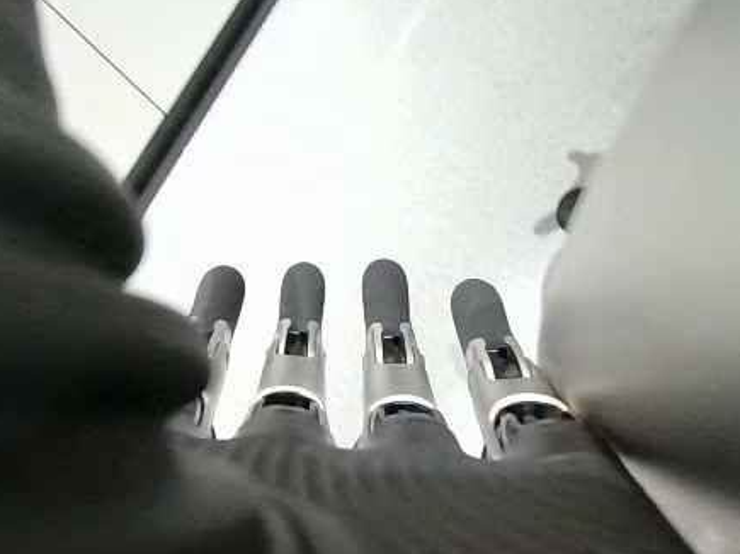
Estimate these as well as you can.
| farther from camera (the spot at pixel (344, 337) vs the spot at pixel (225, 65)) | The spot at pixel (225, 65). |
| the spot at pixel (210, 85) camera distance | 31.4 inches. |
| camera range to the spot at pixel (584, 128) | 29.0 inches. |
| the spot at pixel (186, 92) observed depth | 29.8 inches. |
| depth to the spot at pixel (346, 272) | 28.1 inches. |
